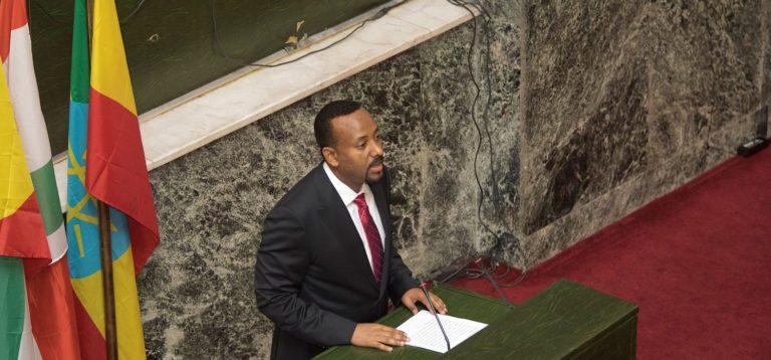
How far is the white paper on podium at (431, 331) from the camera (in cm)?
834.4
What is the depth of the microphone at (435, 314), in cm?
857.8
